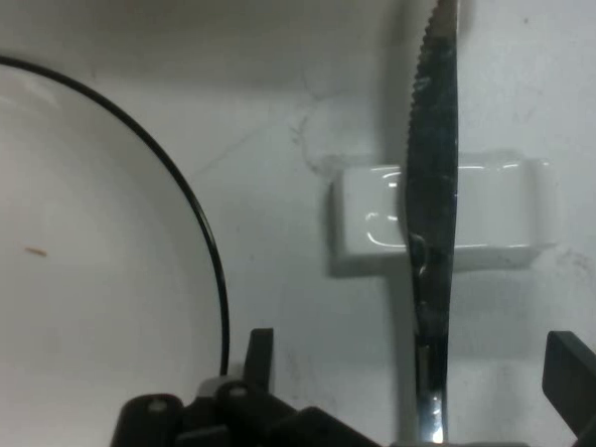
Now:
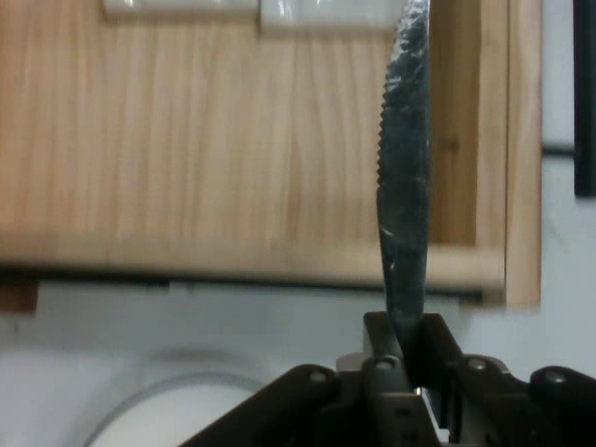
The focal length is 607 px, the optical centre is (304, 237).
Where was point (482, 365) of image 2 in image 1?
on the gripper
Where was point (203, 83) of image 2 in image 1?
out of view
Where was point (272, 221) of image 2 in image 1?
out of view
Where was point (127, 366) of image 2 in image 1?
out of view
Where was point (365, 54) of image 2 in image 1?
out of view
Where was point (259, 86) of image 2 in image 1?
out of view
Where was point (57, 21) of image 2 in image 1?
out of view
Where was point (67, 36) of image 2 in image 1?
out of view
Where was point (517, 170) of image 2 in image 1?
out of view
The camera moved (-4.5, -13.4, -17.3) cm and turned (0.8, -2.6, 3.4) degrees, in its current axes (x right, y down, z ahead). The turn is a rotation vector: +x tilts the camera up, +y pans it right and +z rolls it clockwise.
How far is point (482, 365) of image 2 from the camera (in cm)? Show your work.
Same point in image 1: it moves with the camera, so can't triangulate
Depth by eye ≈ 13.8 cm
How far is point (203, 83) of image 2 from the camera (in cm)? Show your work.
Same point in image 1: out of view, so can't triangulate
Depth by eye ≈ 42.3 cm
